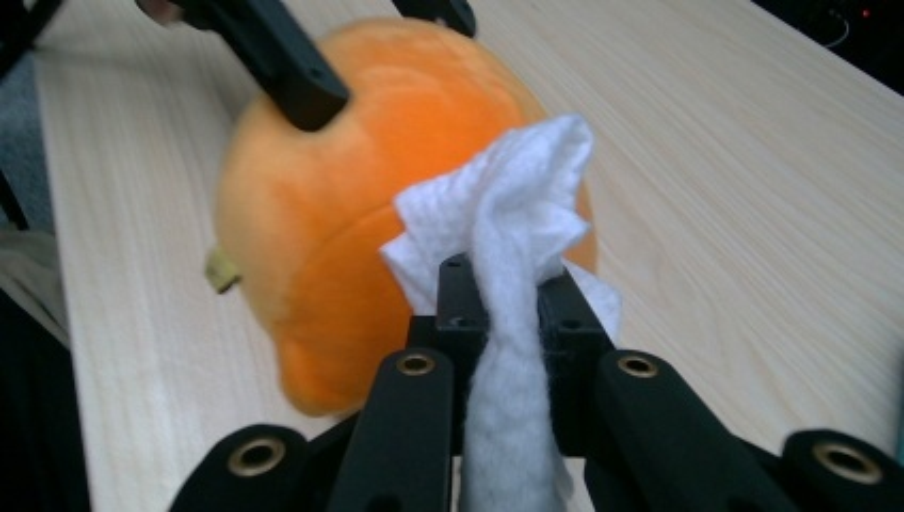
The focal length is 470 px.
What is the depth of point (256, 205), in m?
0.131
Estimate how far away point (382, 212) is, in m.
0.106
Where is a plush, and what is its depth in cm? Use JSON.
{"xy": [312, 184], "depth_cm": 12.6}
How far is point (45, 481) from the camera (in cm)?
21.1
